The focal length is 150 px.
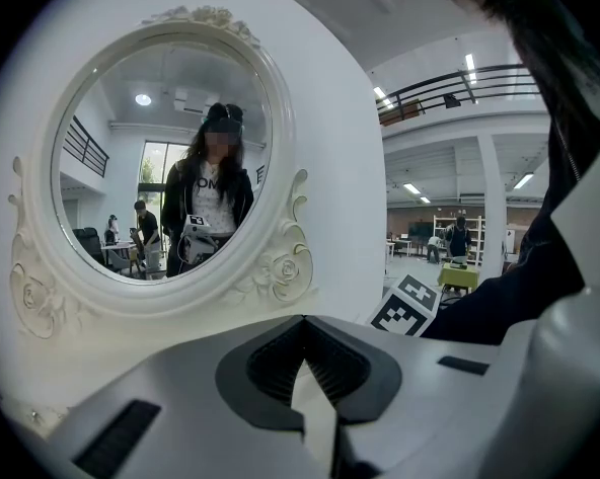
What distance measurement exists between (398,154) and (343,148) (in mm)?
2890

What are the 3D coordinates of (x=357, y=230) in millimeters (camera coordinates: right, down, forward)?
(209, -34, 536)

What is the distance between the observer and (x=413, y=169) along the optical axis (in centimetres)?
294.6

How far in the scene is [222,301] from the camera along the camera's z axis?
258 millimetres

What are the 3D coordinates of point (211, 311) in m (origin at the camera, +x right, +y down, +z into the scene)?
(-0.164, 0.133, 0.246)

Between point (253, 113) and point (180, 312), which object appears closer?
point (180, 312)

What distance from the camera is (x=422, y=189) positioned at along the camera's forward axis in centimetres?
384.9

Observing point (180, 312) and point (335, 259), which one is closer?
point (180, 312)

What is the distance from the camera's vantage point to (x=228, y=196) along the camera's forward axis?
0.909 ft

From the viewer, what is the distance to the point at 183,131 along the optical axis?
212 millimetres

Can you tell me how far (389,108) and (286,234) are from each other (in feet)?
12.242

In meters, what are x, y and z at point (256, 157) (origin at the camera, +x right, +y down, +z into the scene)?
(-0.093, -0.176, 0.299)

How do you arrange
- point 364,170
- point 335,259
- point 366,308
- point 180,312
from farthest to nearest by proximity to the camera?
point 366,308 → point 364,170 → point 335,259 → point 180,312

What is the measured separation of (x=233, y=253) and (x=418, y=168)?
165.18 inches

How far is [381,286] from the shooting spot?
29.88 inches

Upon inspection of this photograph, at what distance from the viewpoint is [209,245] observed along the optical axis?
26.0 cm

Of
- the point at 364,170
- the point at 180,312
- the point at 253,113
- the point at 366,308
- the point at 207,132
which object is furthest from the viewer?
the point at 366,308

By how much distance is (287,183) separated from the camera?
12.21 inches

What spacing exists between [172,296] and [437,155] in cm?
372.0

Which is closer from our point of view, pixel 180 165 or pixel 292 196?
pixel 180 165

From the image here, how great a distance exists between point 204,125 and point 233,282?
311 millimetres

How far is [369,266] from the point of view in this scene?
62.9 centimetres

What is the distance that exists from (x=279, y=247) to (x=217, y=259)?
0.405ft
